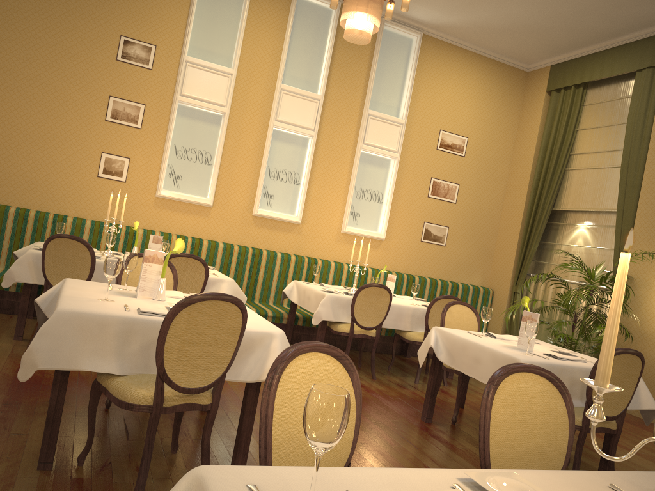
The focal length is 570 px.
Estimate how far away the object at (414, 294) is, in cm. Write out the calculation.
Edges: (415, 283), (412, 304)
Actual size ~ 23.4 cm
Size in the image = sqrt((415 - 412)**2 + (304 - 283)**2) = 21 px
Depth = focal length * actual size / size in the image = 570 * 23.4 / 21 = 635.1 cm
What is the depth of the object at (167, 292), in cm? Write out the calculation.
Edges: (137, 293), (185, 294)
Actual size ~ 29.3 cm
Size in the image = sqrt((185 - 137)**2 + (294 - 293)**2) = 48 px
Depth = focal length * actual size / size in the image = 570 * 29.3 / 48 = 347.9 cm
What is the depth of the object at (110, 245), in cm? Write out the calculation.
Edges: (112, 230), (106, 260)
Actual size ~ 27.1 cm
Size in the image = sqrt((112 - 106)**2 + (260 - 230)**2) = 31 px
Depth = focal length * actual size / size in the image = 570 * 27.1 / 31 = 498.3 cm
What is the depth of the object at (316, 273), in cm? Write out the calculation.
Edges: (317, 263), (313, 283)
Actual size ~ 22.9 cm
Size in the image = sqrt((317 - 313)**2 + (283 - 263)**2) = 20 px
Depth = focal length * actual size / size in the image = 570 * 22.9 / 20 = 652.6 cm
